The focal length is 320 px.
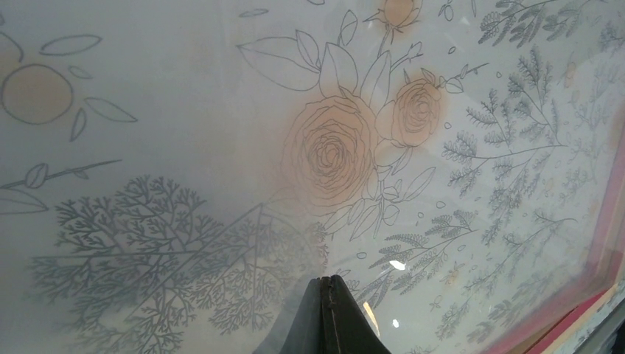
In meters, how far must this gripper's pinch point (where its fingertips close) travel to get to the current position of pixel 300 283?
0.02

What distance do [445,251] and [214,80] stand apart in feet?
0.45

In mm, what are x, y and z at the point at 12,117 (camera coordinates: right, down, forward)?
(-62, -12, 65)

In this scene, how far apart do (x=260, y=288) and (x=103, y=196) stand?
0.06 m

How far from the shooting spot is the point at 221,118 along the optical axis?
0.09 metres

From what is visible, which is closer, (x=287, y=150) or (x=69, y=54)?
(x=69, y=54)

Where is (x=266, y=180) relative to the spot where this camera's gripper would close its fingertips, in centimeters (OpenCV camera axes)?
(-1.7, -3.3, 0.4)

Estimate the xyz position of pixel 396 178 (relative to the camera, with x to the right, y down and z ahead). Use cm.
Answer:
(3.3, 0.1, 12.8)

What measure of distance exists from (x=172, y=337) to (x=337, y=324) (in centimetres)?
6.3

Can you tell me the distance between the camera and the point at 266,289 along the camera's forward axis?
0.363 feet

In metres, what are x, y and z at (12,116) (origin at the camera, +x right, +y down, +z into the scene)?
(-0.062, -0.012, 0.065)

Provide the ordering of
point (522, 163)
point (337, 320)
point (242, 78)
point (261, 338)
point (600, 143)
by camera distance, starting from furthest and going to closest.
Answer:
point (600, 143), point (522, 163), point (261, 338), point (242, 78), point (337, 320)

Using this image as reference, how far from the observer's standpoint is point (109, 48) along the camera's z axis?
0.07 metres

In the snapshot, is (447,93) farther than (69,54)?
Yes

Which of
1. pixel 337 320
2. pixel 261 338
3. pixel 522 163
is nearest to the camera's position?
pixel 337 320

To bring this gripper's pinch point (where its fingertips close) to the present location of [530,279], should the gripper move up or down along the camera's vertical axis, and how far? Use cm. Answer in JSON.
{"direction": "down", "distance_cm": 4.1}

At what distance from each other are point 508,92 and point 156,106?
0.502 ft

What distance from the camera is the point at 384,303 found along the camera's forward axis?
147mm

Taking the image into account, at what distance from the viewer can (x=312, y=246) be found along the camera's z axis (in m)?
0.12

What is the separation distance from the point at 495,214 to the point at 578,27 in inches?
4.25

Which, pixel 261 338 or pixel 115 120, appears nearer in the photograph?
pixel 115 120

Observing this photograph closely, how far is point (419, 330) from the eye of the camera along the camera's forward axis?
0.17m

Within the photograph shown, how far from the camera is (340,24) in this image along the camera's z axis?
0.319 feet

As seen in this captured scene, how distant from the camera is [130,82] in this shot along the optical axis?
0.07m

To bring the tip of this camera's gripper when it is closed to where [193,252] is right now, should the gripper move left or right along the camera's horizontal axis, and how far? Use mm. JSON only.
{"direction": "left", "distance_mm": 37}

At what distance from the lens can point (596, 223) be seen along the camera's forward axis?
0.878 ft

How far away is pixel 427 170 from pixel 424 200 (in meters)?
0.01
